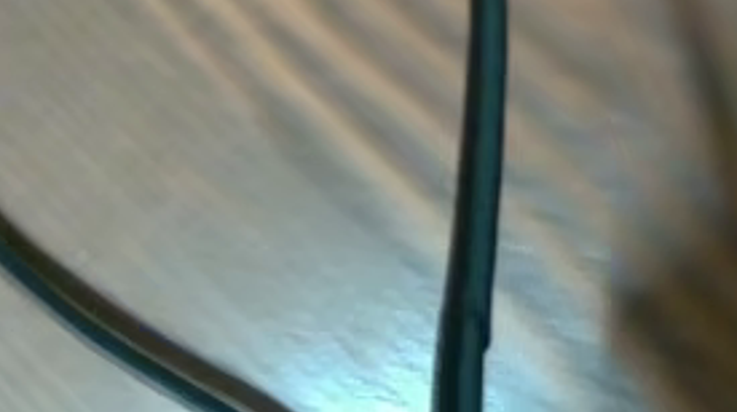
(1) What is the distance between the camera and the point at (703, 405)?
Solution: It's 13.2 centimetres away.
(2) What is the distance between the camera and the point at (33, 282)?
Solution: It's 17.4 centimetres away.
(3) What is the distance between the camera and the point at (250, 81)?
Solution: It's 15.8 centimetres away.
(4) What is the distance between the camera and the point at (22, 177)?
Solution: It's 17.4 centimetres away.
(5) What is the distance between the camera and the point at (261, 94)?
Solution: It's 15.7 centimetres away.
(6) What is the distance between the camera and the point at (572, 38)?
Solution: It's 13.9 centimetres away.
